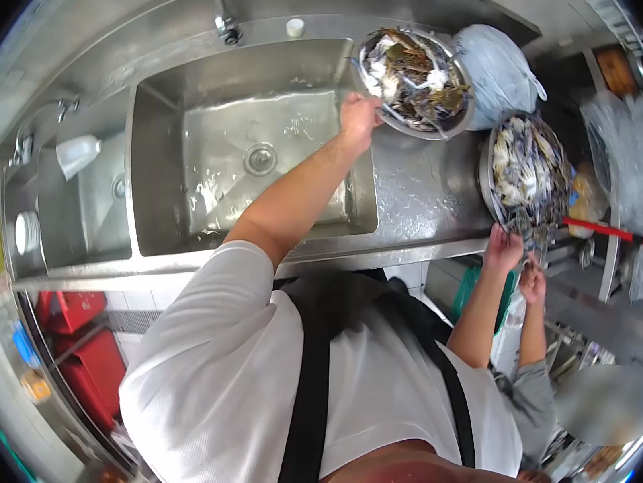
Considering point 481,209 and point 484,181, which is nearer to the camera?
point 484,181

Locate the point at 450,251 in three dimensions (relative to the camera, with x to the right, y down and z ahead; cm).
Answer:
(32.0, 2.4, 55.4)

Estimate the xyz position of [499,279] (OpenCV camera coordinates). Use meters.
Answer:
(0.367, 0.078, 0.411)

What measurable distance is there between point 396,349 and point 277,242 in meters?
0.203

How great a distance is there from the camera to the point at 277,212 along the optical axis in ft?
1.077

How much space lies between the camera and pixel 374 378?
184mm

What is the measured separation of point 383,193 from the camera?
0.539 meters

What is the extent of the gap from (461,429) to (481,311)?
309mm

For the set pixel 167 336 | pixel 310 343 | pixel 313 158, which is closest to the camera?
pixel 167 336

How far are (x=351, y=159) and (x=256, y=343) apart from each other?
0.322 metres

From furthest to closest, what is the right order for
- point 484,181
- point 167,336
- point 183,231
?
point 183,231 > point 484,181 > point 167,336

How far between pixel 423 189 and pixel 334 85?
0.465 meters

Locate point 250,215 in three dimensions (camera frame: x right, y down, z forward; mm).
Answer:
(-96, -35, 325)

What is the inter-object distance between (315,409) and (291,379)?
28mm

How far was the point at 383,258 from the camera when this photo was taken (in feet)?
1.732

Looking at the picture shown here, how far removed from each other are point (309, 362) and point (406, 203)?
1.497 feet

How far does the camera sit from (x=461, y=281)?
41.62 inches

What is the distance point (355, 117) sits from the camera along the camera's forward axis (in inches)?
15.26

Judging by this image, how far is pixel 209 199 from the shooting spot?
0.810 m

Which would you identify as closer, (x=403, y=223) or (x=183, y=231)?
(x=403, y=223)

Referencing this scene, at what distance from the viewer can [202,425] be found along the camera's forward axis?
0.108 m

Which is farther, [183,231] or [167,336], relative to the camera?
[183,231]

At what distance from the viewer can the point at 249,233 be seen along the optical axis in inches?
12.51
